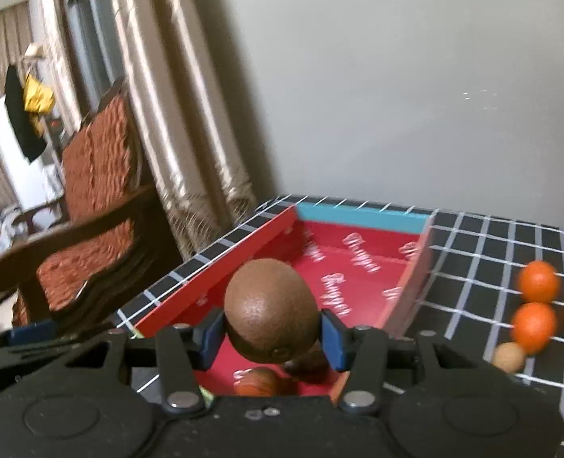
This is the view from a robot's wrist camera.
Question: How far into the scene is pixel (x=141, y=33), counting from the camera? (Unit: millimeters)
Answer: 455 millimeters

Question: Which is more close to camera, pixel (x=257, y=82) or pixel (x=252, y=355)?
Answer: pixel (x=252, y=355)

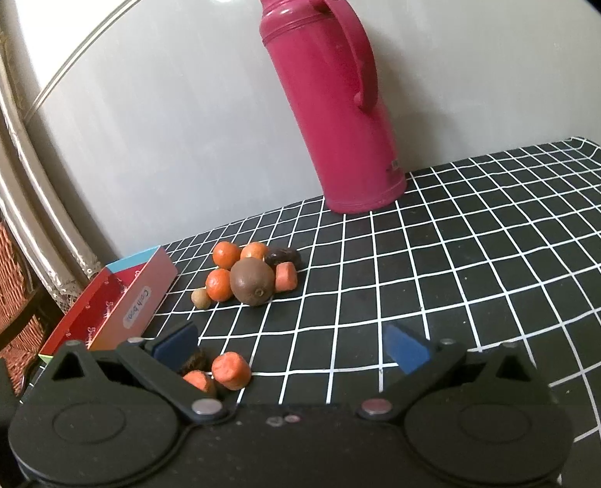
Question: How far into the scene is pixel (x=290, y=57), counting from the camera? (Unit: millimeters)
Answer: 312 millimeters

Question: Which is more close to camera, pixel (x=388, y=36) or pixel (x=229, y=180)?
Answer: pixel (x=388, y=36)

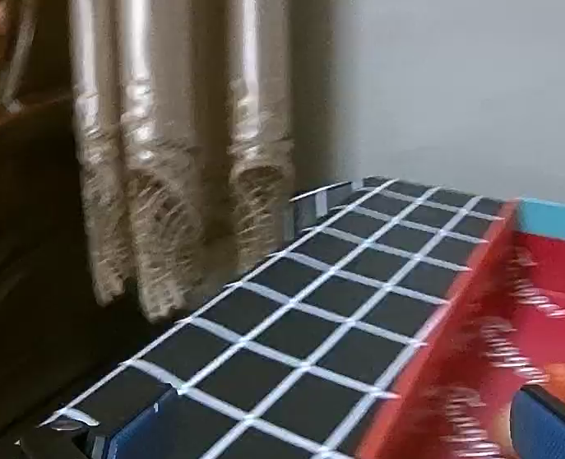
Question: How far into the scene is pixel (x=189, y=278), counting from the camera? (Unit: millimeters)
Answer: 595 millimeters

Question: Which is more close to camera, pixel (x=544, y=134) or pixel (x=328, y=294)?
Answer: pixel (x=328, y=294)

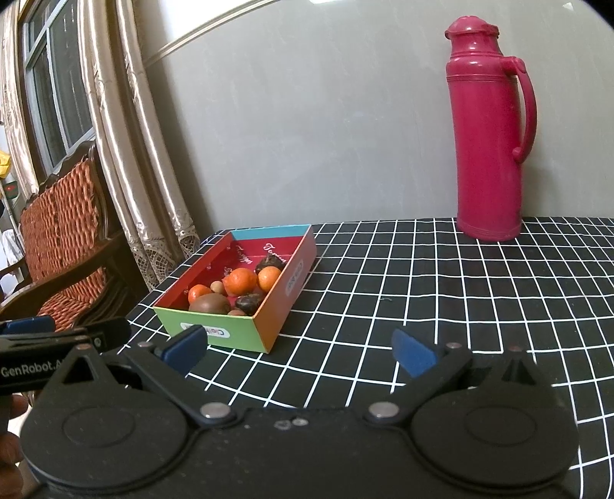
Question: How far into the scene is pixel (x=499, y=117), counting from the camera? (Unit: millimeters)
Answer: 315 millimeters

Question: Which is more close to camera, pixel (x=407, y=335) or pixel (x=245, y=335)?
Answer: pixel (x=407, y=335)

